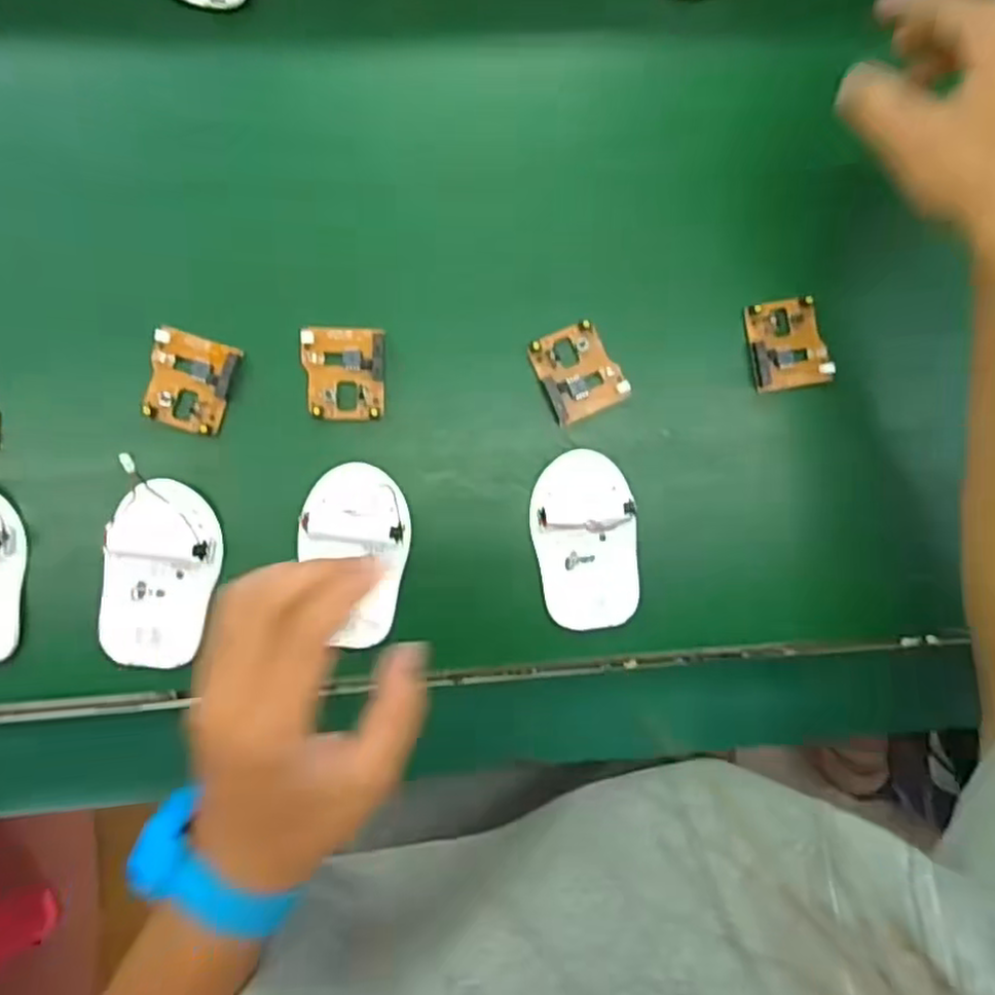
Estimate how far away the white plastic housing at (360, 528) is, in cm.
38.9
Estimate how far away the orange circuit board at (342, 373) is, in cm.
39.7
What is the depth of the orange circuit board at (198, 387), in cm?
38.9
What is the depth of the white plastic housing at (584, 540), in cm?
40.3
